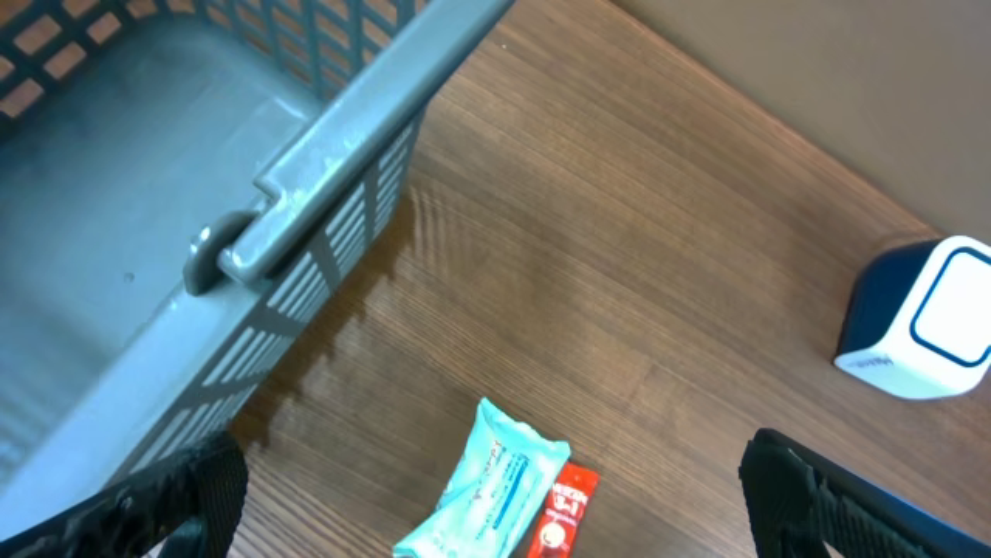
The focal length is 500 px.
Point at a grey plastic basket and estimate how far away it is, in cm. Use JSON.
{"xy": [174, 130], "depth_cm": 36.3}
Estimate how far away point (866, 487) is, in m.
0.07
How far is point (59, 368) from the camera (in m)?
0.32
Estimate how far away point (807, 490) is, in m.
0.07
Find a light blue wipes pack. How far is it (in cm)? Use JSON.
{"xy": [511, 464], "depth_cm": 36.3}
